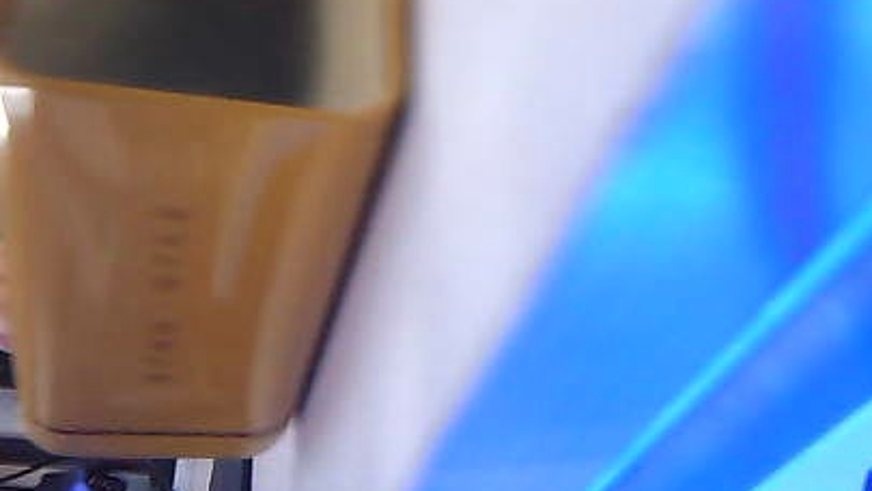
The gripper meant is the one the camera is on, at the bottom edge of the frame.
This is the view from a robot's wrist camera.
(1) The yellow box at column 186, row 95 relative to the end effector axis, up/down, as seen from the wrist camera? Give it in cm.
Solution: 0.9 centimeters up.
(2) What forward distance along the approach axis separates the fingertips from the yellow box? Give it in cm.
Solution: 5.7 centimeters.
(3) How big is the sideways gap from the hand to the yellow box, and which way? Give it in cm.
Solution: 4.6 centimeters left.
